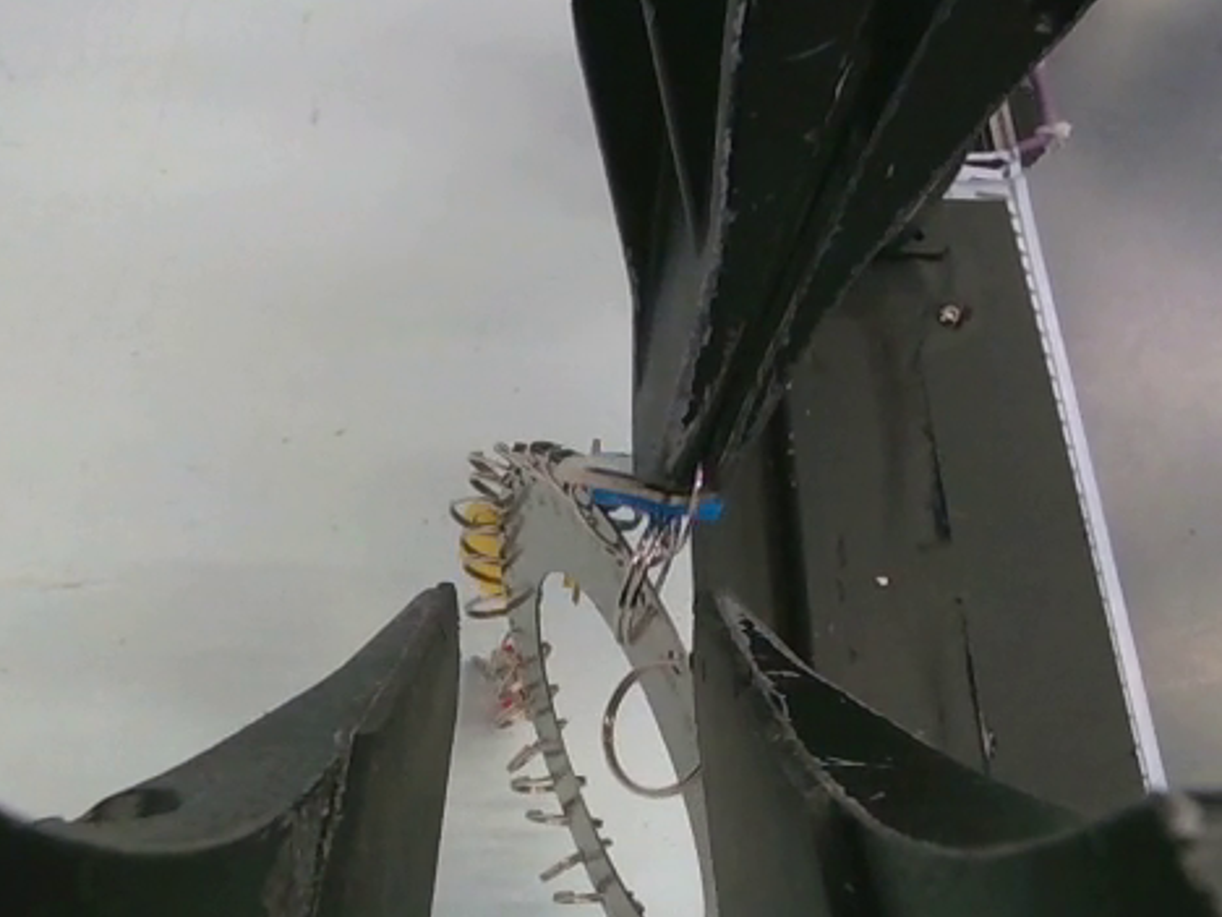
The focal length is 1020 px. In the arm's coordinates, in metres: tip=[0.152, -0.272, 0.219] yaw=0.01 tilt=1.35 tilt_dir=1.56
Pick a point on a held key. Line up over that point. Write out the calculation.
Held key: pixel (651, 502)
Where the gripper would land: (522, 835)
Offset right in the image ≈ 0.012 m
Offset up in the image ≈ 0.017 m
Image right, in the arm's axes = (cos(yaw), sin(yaw)) = (cos(0.01), sin(0.01)) = (1.000, 0.010)
Image up, in the arm's axes = (-sin(yaw), cos(yaw)) = (-0.010, 1.000)
Move = offset right × image right + offset up × image up = 0.012 × (1.000, 0.010) + 0.017 × (-0.010, 1.000) = (0.012, 0.017) m
Target = tip + move = (0.152, -0.272) + (0.012, 0.017) = (0.164, -0.255) m
Distance to move = √(0.012² + 0.017²) = 0.021 m
Lined up before the move (within 0.02 m)? 0.021 ≥ 0.02, so no
